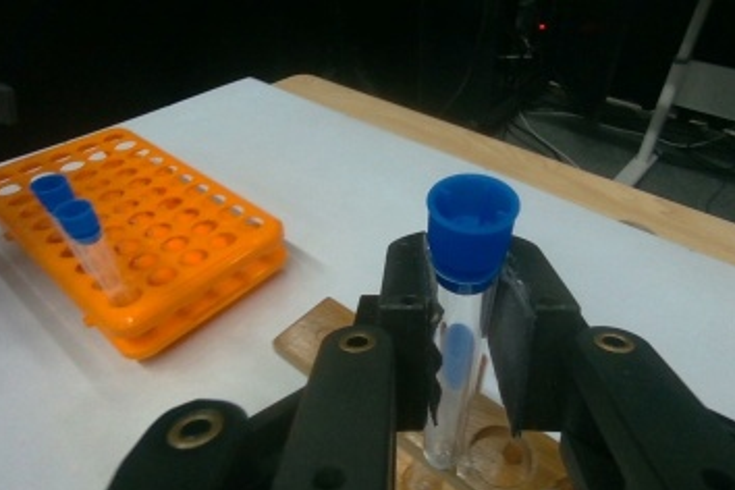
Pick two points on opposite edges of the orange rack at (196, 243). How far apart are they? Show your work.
Real size ≈ 13.3 cm
Edge pixels: (58, 286), (190, 166)
Size in the image = √((190 - 58)² + (286 - 166)²) = 178 px
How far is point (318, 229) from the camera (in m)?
0.39
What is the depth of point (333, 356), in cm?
6.7
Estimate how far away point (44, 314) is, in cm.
31.4
